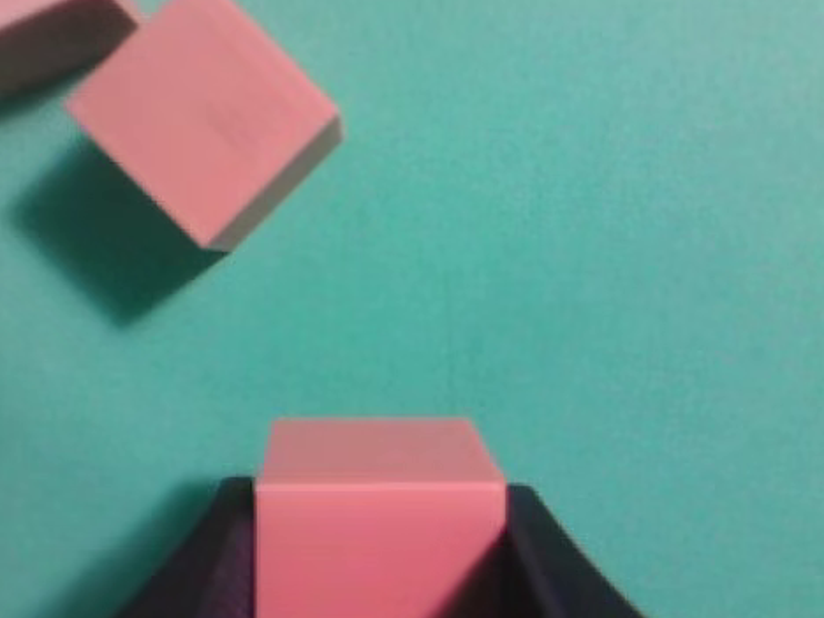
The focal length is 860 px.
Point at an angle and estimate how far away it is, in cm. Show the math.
Location: (205, 110)
Edge pixels: (130, 38), (287, 195)
Size in pixels = sqrt((287 - 130)^2 + (195 - 38)^2) = 222 px
True size: about 3.5 cm
Depth = focal length * true size / size in pixels = 860 * 3.5 / 222 = 13.6 cm
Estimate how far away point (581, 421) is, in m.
0.16
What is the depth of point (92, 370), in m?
0.16
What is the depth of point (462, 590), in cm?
10.6
